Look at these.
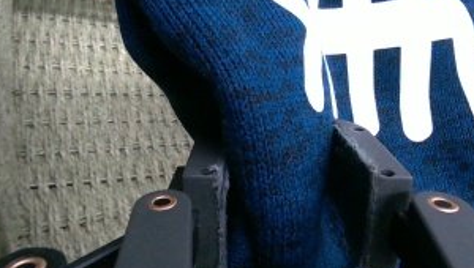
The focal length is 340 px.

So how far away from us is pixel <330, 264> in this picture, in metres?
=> 0.093 meters
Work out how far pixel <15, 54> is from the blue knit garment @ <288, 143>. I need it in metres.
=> 0.271 meters
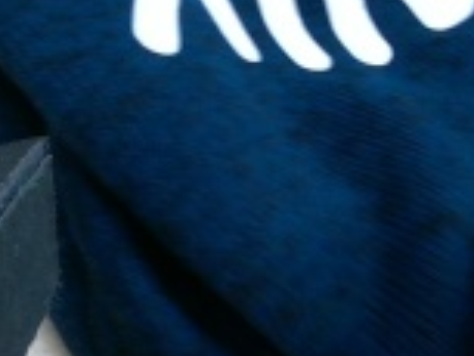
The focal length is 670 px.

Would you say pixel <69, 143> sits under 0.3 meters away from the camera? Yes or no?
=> yes
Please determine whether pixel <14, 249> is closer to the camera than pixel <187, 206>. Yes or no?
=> yes
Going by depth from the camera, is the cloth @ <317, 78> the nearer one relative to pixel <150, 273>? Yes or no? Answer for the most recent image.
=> no
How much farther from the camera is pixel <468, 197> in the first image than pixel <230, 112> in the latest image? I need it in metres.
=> 0.025 meters
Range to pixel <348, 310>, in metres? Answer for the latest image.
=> 0.117 meters
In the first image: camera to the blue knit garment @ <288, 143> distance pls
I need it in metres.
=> 0.083 meters
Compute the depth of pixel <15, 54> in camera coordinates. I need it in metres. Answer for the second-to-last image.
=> 0.270 meters
